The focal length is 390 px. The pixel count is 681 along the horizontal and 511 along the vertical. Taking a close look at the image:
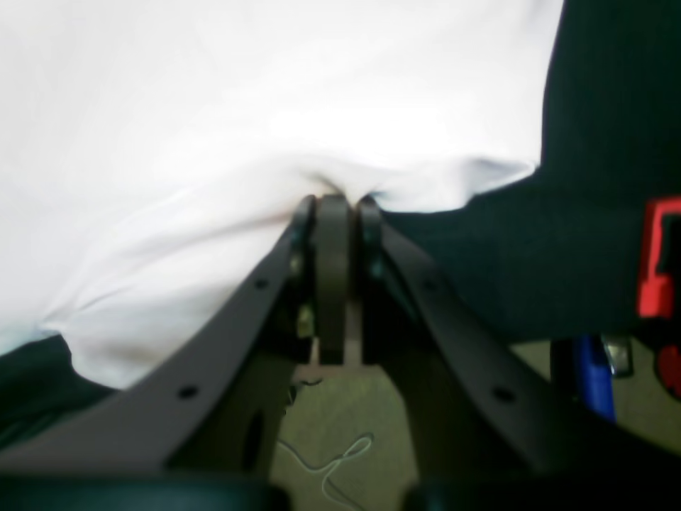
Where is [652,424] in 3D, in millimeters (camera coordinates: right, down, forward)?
(796, 432, 971)

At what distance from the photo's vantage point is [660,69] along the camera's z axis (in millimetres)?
162

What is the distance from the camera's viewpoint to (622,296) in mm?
190

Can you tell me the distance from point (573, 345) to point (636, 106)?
0.166m

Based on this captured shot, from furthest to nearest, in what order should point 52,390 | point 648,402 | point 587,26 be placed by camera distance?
point 648,402 > point 52,390 > point 587,26

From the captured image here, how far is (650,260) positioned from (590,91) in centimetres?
8.4

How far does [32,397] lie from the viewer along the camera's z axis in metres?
0.244

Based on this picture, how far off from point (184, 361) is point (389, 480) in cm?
121.0

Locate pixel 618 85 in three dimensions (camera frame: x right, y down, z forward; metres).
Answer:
(0.120, -0.073, 0.165)

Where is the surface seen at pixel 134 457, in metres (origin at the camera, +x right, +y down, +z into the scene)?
(-0.025, 0.024, 0.047)

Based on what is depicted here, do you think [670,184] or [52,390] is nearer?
[670,184]

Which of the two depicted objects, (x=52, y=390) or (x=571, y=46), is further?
(x=52, y=390)

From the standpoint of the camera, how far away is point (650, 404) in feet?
3.136

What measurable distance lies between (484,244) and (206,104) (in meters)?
0.137

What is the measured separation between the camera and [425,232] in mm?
189

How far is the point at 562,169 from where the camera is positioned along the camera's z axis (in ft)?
0.575

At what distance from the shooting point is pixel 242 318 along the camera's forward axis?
7.5cm

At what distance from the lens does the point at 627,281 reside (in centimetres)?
18.7

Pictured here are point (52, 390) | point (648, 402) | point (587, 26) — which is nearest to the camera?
point (587, 26)

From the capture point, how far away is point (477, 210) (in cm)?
18.4

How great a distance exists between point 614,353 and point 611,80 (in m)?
0.161

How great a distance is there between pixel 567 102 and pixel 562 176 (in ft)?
0.104

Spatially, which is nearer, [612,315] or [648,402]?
[612,315]
